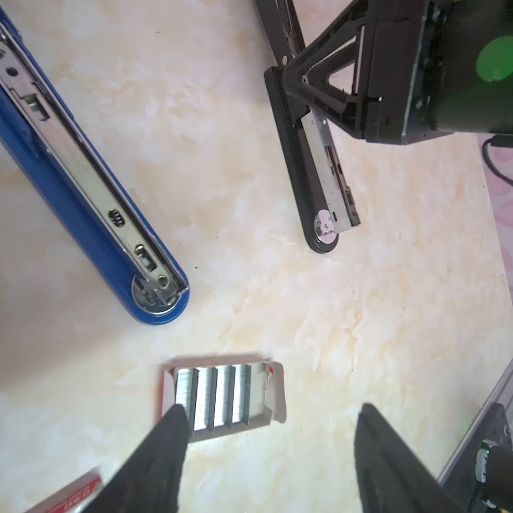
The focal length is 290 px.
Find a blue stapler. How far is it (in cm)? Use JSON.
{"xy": [0, 77], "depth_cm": 12.3}
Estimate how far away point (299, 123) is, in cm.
23.8
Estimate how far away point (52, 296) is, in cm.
14.6
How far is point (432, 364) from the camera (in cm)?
34.6
